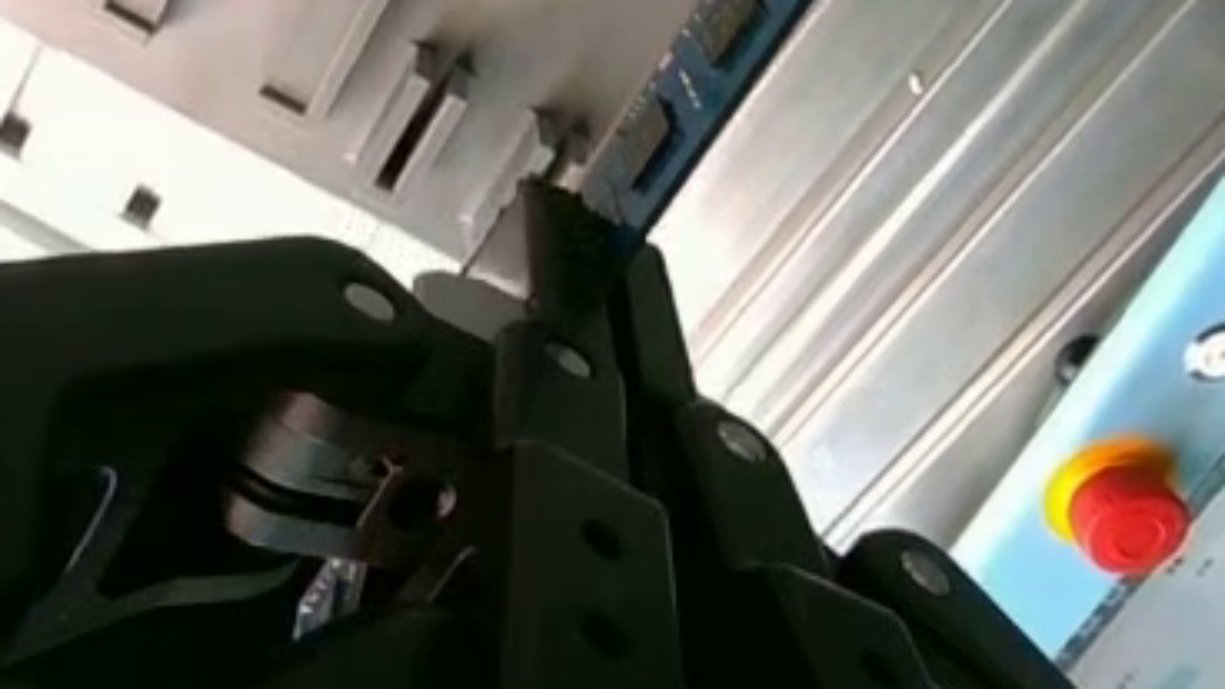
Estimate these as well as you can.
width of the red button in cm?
2.8cm wide.
